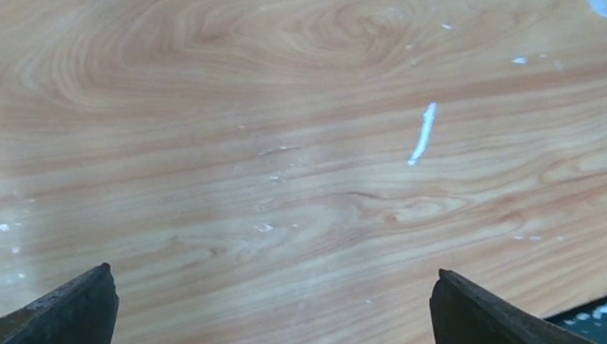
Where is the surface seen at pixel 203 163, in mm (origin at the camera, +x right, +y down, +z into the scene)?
(-44, -4, 235)

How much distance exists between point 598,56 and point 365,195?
0.538 ft

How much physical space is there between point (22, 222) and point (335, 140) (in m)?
0.139

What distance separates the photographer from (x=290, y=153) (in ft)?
0.818

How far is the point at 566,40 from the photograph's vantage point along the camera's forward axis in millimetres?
308

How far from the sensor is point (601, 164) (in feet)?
1.024

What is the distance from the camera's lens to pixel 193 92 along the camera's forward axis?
236 millimetres

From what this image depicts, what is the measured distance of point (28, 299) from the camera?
207 mm

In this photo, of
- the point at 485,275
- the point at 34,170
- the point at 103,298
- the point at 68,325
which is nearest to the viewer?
the point at 68,325

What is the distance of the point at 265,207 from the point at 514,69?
6.06 inches

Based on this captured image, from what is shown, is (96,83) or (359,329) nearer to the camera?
(96,83)

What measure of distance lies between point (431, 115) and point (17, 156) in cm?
18.9

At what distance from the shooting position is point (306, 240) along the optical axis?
24.9 cm

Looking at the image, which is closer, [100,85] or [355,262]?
[100,85]

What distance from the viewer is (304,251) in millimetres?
248

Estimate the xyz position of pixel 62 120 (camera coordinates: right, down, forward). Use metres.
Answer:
(-0.097, -0.021, 0.217)

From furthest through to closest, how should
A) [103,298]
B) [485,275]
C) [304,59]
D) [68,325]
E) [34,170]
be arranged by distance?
[485,275] > [304,59] > [34,170] > [103,298] > [68,325]

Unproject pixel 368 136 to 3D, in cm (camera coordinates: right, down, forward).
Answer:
(3.0, -1.6, 26.3)

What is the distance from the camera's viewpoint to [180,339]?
0.226 metres

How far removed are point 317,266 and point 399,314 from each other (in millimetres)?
50

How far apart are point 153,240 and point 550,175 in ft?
0.694

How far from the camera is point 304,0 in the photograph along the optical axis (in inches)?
10.10

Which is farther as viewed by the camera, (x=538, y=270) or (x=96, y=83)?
(x=538, y=270)
